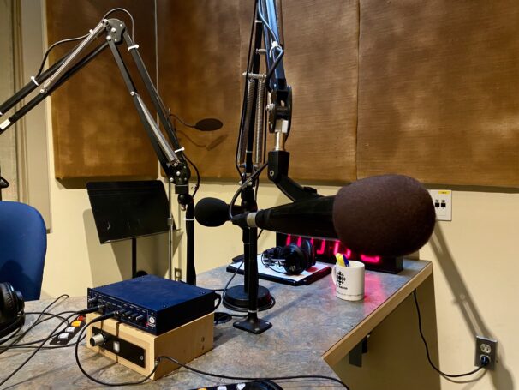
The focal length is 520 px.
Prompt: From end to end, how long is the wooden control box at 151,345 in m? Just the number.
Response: 0.27

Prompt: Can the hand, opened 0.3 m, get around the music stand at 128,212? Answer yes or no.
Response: No.

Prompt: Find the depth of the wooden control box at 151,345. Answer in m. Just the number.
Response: 1.09

